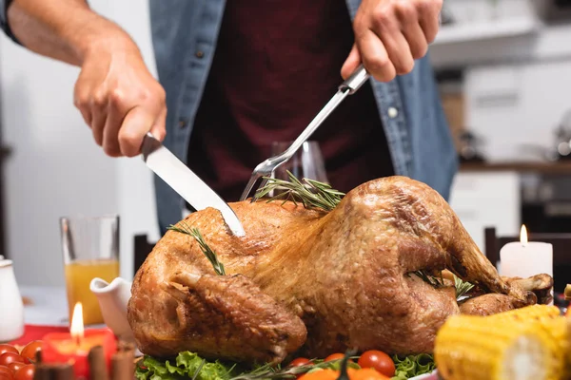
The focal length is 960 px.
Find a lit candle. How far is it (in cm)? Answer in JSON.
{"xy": [525, 257], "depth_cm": 101.4}
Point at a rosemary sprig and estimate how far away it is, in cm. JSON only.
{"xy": [302, 192], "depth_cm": 98.5}
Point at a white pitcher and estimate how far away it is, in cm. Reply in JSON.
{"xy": [114, 305], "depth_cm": 99.1}
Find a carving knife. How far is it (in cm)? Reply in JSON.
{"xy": [187, 181], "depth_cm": 97.3}
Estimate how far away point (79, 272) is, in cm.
119.2
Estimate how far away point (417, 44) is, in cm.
114.1
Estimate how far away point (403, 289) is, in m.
0.853
